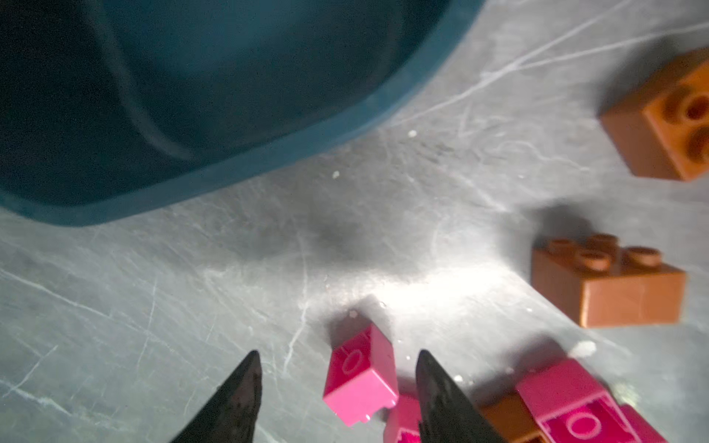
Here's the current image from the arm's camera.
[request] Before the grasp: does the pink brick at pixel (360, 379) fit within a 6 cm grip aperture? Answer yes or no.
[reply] Yes
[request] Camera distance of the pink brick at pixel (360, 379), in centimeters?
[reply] About 11.1 cm
